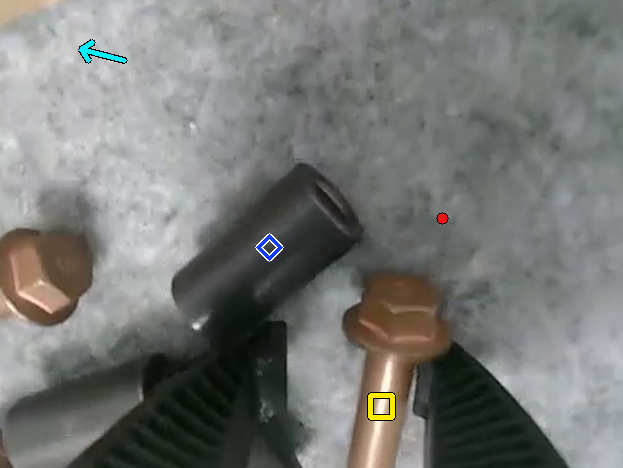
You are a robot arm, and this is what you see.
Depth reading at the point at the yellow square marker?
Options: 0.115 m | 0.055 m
0.115 m
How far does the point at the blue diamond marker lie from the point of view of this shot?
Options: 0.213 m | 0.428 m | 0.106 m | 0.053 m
0.106 m
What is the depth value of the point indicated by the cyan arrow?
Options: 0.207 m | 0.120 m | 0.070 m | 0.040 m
0.120 m
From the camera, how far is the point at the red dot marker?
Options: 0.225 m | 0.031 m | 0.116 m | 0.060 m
0.116 m
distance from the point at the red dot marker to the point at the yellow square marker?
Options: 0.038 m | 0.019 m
0.038 m
